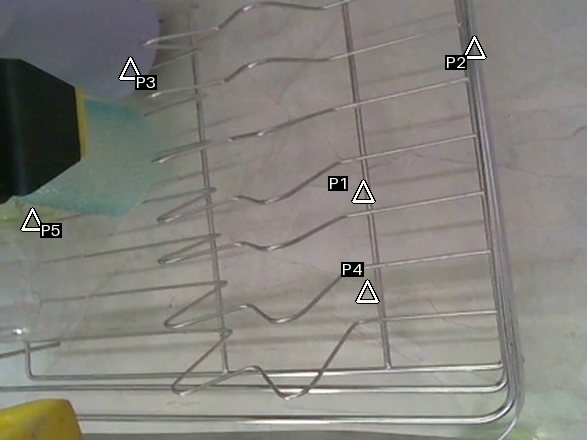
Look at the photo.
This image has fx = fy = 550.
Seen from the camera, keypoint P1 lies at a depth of 0.330m.
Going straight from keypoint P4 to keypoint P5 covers 0.298m.
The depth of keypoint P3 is 0.363m.
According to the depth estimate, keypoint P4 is 0.327m from the camera.
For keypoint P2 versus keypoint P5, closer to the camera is keypoint P2.
